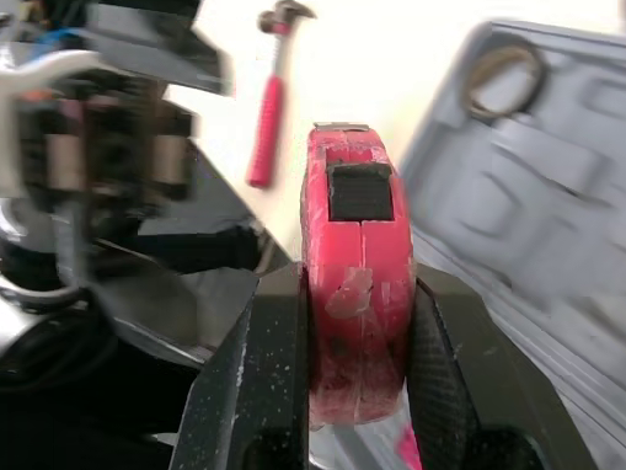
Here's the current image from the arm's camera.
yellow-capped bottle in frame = No.
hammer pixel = (273, 89)
